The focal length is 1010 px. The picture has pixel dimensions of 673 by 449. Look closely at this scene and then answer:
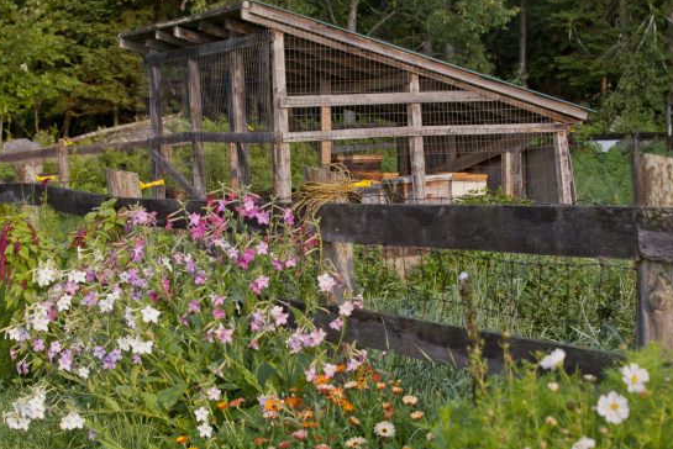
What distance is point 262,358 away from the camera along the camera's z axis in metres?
4.43

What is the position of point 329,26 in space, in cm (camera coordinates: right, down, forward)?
(-9, -248, 1260)

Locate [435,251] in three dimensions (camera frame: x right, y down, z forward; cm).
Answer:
(75, 20, 767)

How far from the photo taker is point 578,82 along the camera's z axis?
98.5ft

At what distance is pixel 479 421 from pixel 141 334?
201 cm

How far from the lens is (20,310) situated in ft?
18.3

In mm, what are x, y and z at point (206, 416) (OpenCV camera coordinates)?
(-497, 737, 3875)

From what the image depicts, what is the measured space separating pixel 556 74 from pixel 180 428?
31041 millimetres

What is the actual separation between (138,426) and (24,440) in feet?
3.23

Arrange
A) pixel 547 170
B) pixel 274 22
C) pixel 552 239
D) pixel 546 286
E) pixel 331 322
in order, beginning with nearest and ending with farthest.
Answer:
pixel 552 239 → pixel 331 322 → pixel 546 286 → pixel 274 22 → pixel 547 170

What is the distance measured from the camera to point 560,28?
3349cm

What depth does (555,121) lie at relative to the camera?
14.8 meters

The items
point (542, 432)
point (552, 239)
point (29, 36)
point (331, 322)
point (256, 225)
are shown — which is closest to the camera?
point (542, 432)

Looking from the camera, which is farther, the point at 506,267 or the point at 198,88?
the point at 198,88

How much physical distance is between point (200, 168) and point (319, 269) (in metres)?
9.34

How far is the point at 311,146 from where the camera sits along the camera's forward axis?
65.2 feet

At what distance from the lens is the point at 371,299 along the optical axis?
6.27 m

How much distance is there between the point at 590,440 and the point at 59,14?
1224 inches

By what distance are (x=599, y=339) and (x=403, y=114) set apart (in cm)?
1059

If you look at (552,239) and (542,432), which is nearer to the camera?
(542,432)

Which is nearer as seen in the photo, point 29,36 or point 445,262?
point 445,262

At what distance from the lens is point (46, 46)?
2756cm

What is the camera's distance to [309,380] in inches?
154
